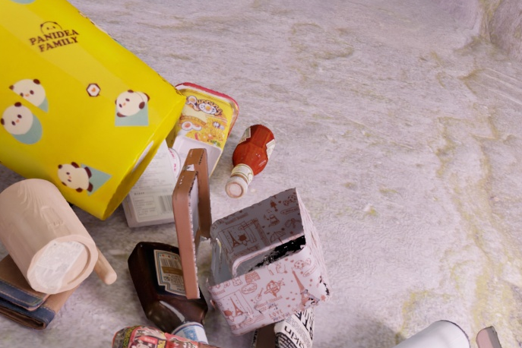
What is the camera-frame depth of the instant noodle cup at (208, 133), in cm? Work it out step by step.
Edges: (211, 89), (181, 164)
Real size parallel to the image plane ~ 12.9 cm
Size in the image = sqrt((211 - 181)**2 + (164 - 89)**2) = 81 px
Focal length ~ 700 px
Distance from the camera = focal length * real size / size in the image = 700 * 12.9 / 81 = 111.5 cm
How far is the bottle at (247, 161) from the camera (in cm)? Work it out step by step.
Edges: (268, 127), (228, 195)
Real size parallel to the image plane ~ 13.0 cm
Size in the image = sqrt((268 - 228)**2 + (195 - 127)**2) = 79 px
Distance from the camera = focal length * real size / size in the image = 700 * 13.0 / 79 = 115.2 cm
